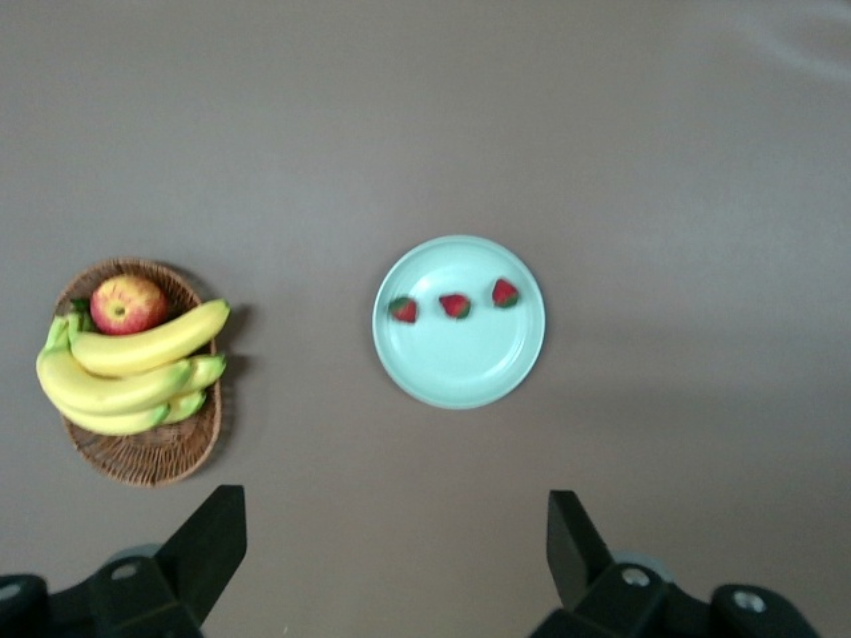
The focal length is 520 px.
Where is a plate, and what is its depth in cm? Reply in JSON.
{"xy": [459, 371], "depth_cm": 62.3}
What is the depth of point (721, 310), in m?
0.605
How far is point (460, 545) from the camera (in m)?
0.651
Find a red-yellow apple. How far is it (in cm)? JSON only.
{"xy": [128, 303], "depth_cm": 56.7}
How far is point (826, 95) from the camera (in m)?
0.574
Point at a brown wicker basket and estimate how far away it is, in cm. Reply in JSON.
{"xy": [149, 456], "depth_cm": 64.8}
